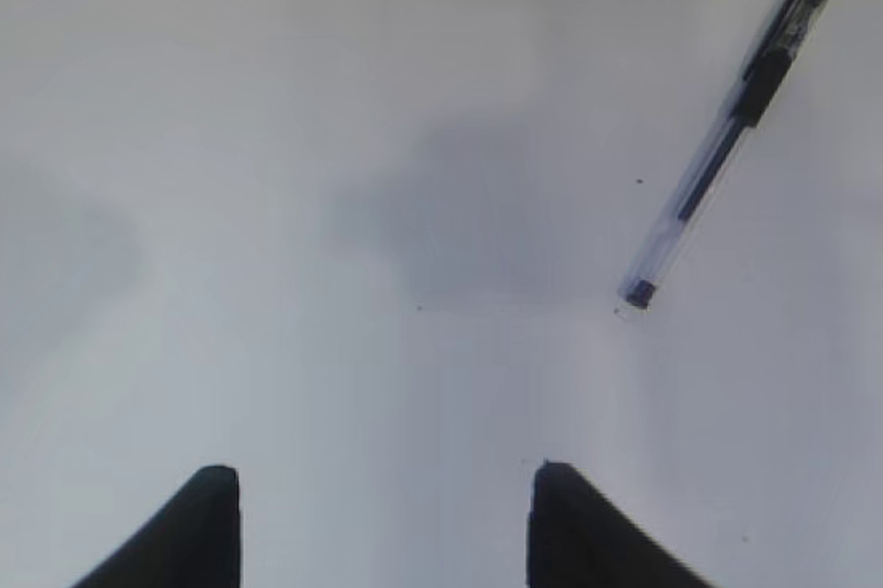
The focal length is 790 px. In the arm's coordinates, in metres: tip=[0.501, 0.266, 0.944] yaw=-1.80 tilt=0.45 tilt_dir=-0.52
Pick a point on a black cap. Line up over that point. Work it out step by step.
Black cap: pixel (792, 28)
Where the gripper would land: (315, 428)
Offset right in the image ~ 0.182 m
Offset up in the image ~ 0.153 m
Image right, in the arm's axes = (cos(yaw), sin(yaw)) = (cos(-1.80), sin(-1.80)) = (-0.227, -0.974)
Image up, in the arm's axes = (-sin(yaw), cos(yaw)) = (0.974, -0.227)
Move = offset right * image right + offset up * image up = 0.182 * (-0.227, -0.974) + 0.153 * (0.974, -0.227) = (0.108, -0.212) m
Goal = tip + move = (0.501, 0.266) + (0.108, -0.212) = (0.609, 0.054) m
Length of the move = sqrt(0.108**2 + (-0.212)**2) = 0.238 m
Lined up to begin with (within 0.02 m)? 0.238 >= 0.02, so no
